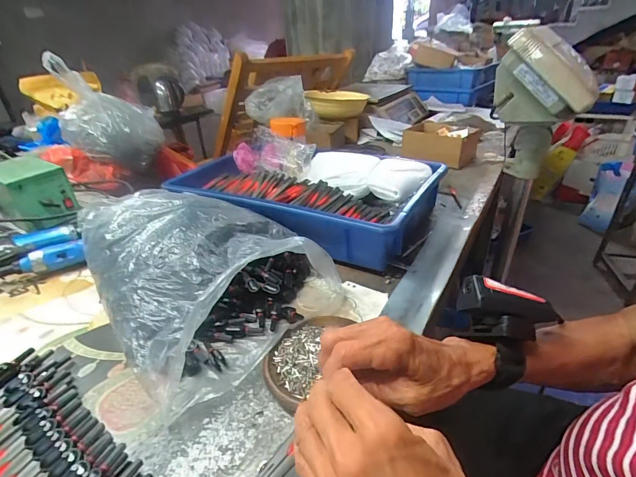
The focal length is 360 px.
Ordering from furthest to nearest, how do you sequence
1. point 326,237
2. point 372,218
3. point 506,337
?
1. point 372,218
2. point 326,237
3. point 506,337

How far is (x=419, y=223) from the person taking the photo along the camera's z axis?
1.924 ft

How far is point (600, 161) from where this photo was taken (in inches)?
75.63

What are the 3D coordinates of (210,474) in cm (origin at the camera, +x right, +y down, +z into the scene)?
(-8.3, 18.2, 27.9)

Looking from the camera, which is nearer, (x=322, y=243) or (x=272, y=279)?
(x=272, y=279)

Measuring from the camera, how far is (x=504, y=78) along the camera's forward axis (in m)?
0.605

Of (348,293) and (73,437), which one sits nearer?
(73,437)

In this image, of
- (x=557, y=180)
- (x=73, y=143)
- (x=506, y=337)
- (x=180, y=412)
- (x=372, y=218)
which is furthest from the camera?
(x=557, y=180)

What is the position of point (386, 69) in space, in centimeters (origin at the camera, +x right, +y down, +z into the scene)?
(28.4, -69.9, 149.8)

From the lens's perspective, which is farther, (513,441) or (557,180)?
(557,180)

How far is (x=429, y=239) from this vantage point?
1.796ft

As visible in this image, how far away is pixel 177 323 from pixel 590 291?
5.480 feet

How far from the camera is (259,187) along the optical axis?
606mm

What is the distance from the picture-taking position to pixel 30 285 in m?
0.508

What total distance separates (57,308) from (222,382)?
0.874ft

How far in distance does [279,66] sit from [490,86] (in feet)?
2.862

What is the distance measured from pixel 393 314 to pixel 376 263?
0.278 feet

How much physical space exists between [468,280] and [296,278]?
23.3cm

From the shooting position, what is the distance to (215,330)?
15.88 inches

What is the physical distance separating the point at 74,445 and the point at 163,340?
11.2 centimetres

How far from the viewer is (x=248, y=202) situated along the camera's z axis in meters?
0.538

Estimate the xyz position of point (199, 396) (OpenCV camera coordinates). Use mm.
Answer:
(-108, 143, 329)

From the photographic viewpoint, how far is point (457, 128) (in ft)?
2.835
